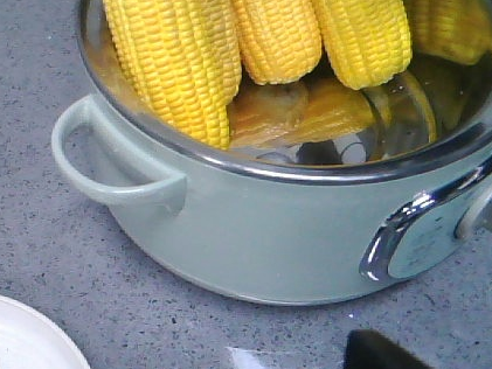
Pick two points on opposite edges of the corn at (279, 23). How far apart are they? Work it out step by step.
Real span: about 4.7 cm
Edges: (237, 32), (314, 16)
Apparent span = sqrt((314 - 237)^2 + (32 - 16)^2) = 79 px
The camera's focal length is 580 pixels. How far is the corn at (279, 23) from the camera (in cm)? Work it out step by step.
Distance = focal length * real span / apparent span = 580 * 4.7 / 79 = 34.5 cm
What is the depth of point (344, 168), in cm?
24.4
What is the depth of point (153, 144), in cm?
26.2
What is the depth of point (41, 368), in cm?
32.2
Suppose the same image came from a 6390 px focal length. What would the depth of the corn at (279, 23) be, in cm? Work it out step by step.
Distance = focal length * real span / apparent span = 6390 * 4.7 / 79 = 380.2 cm
